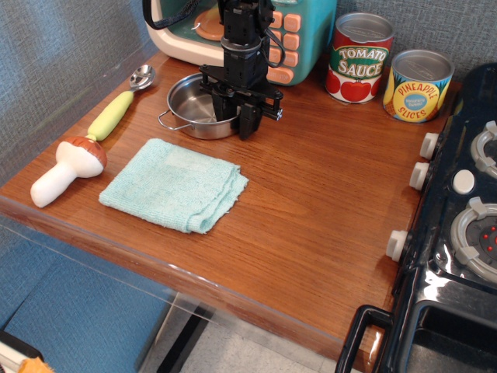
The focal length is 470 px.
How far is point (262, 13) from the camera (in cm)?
43.5
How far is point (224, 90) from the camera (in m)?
0.513
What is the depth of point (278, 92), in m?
0.483
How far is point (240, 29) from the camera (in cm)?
44.7
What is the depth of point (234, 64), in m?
0.474
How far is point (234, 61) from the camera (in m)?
0.472
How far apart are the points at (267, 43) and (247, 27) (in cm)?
5.0
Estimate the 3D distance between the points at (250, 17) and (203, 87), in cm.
11.4
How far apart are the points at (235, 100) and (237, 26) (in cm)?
8.7
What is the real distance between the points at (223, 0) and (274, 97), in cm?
10.4
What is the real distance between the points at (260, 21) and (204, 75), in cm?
10.3
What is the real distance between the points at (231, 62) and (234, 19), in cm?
4.5
